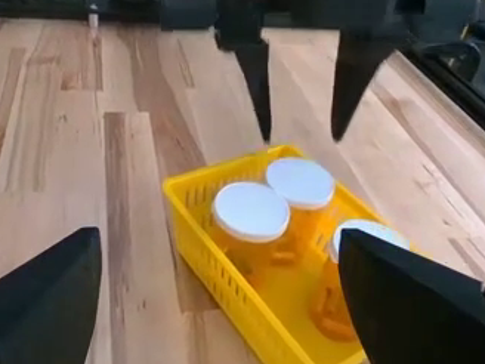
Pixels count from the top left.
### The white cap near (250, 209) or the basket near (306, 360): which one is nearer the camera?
The nearer one is the basket.

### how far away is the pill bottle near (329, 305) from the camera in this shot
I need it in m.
Looks like 0.298 m.

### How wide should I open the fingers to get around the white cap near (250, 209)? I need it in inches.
roughly 1.8 in

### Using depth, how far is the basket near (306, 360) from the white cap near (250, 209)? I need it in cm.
Approximately 8.9 cm.

